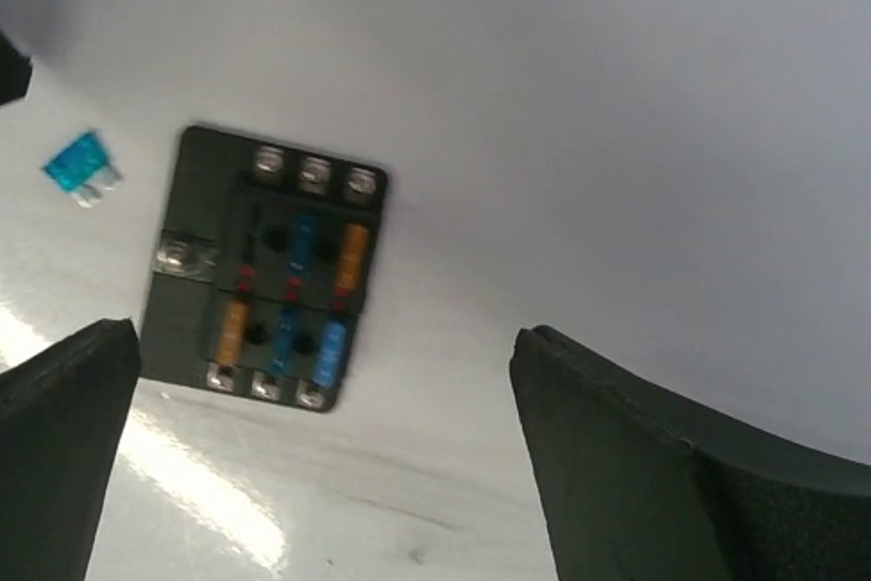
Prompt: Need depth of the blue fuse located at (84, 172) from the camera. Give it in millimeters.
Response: 226 mm

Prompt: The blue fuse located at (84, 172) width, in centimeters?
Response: 1.8 cm

